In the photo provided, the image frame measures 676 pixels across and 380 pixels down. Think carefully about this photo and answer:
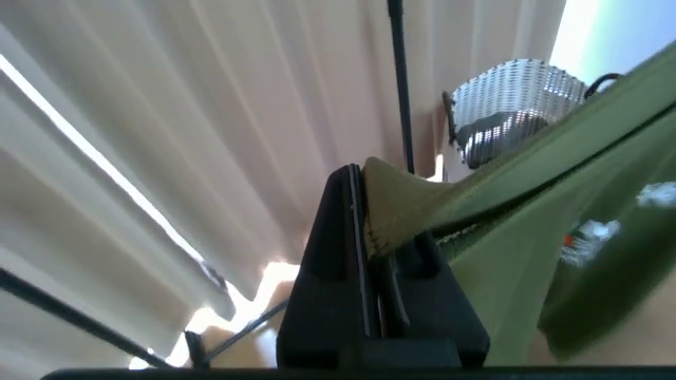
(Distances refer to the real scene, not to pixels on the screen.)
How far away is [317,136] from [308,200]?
0.237 meters

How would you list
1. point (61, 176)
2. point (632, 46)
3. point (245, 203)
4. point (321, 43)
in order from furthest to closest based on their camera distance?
1. point (632, 46)
2. point (245, 203)
3. point (321, 43)
4. point (61, 176)

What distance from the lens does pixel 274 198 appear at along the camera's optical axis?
958 mm

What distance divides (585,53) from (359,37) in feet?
2.892

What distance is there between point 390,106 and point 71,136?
29.17 inches

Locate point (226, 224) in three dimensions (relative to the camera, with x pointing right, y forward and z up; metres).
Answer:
(-0.292, 0.938, -0.098)

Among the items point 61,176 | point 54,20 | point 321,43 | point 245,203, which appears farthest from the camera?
point 245,203

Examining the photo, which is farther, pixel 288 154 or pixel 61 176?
pixel 288 154

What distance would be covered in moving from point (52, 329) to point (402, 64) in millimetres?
1002

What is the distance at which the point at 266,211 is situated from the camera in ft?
3.070

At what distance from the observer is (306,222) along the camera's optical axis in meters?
1.115

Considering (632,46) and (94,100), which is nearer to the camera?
(94,100)

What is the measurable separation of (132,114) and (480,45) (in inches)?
37.22

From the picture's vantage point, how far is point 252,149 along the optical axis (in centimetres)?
85.4

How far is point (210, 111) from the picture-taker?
2.344ft

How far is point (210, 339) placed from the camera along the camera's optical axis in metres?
1.068

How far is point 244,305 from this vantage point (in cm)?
108.9

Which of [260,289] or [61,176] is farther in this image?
[260,289]

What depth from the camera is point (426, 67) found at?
961 mm

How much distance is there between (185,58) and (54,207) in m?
0.401

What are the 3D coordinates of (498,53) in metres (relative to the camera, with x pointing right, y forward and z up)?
(0.517, 1.100, 0.427)

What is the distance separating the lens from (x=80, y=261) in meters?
0.759

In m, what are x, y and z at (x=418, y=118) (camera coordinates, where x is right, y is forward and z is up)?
(0.258, 1.073, 0.214)
